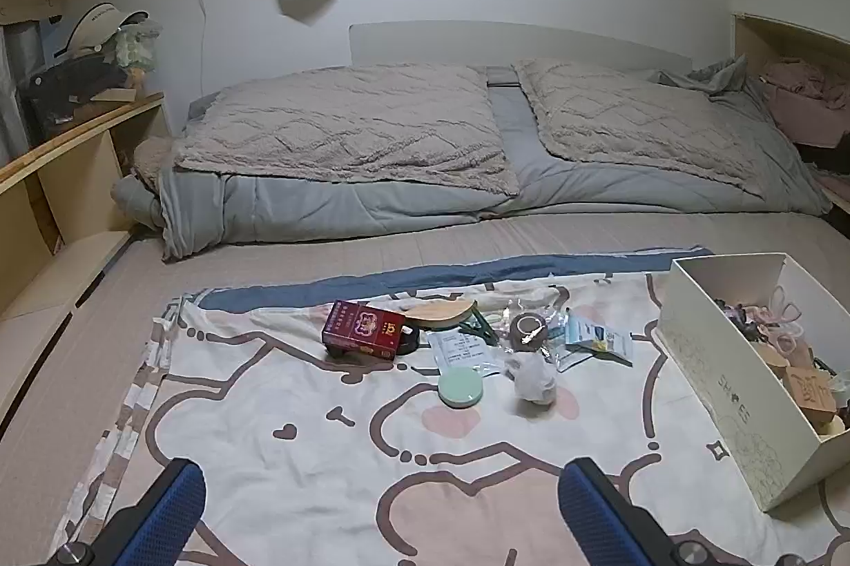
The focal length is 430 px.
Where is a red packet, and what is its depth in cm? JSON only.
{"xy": [353, 328], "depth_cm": 48.9}
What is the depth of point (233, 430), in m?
0.431
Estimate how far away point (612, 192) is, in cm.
78.8
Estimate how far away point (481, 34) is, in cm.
91.0
